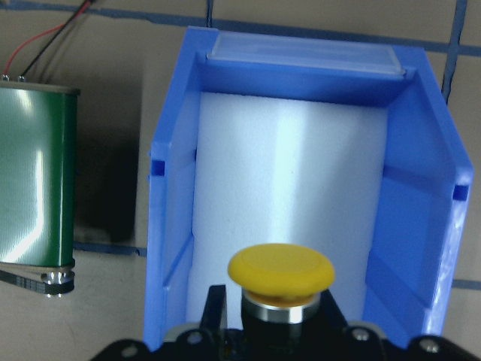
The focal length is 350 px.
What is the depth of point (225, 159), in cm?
32.1
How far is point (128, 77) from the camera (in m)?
0.345
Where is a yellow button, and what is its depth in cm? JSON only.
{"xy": [273, 270], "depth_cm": 13.8}
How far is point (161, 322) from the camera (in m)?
0.233
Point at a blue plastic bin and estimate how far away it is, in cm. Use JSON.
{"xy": [428, 168], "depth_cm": 25.2}
